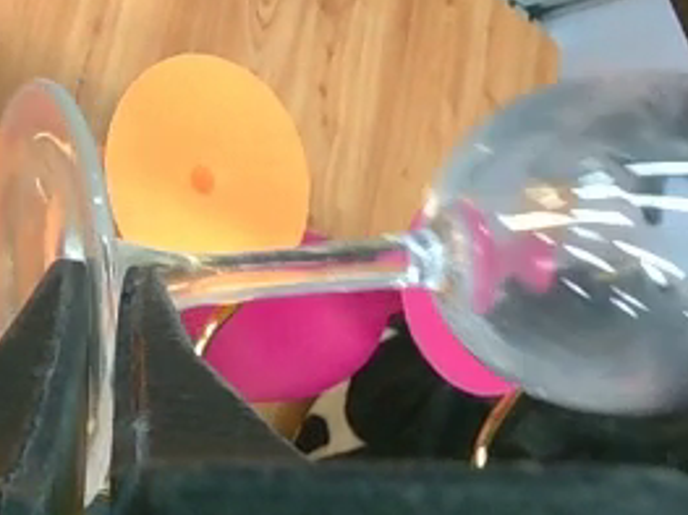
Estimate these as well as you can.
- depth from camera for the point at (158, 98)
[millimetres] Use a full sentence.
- The distance between the lens and the point at (158, 98) is 291 mm.
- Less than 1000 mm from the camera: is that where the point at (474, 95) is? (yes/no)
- yes
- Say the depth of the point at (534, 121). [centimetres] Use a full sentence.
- From where the picture was taken, the point at (534, 121) is about 20.9 cm away.
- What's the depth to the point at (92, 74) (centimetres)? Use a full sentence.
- The depth of the point at (92, 74) is 59.1 cm.
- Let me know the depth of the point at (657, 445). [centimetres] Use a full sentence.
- The distance between the lens and the point at (657, 445) is 49.6 cm.
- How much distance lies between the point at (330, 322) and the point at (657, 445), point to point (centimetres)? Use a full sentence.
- Going straight from the point at (330, 322) to the point at (657, 445) covers 17.0 cm.
